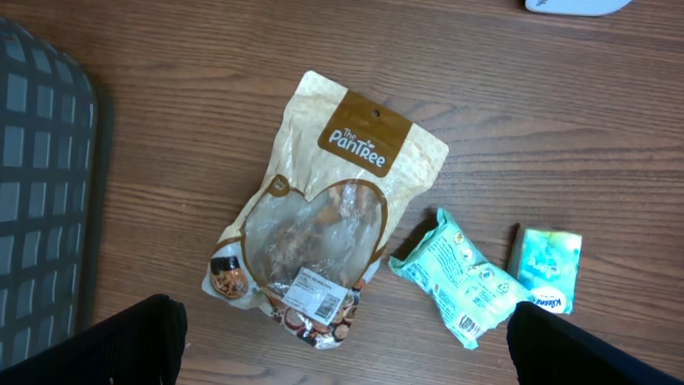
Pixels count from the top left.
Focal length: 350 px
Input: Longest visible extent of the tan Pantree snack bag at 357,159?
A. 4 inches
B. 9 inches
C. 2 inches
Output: B
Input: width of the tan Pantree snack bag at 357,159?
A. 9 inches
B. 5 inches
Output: B
